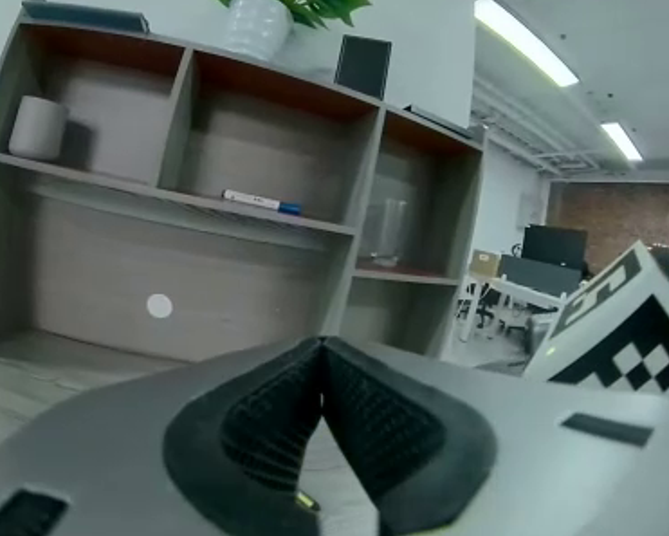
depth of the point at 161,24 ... 31.5 cm
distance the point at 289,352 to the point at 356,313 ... 52.2 cm
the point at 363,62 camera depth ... 36.5 cm
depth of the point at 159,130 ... 38.3 cm
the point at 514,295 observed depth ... 231.3 cm
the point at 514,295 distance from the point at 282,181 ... 256.8 cm
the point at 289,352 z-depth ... 10.5 cm
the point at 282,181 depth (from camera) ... 48.7 cm
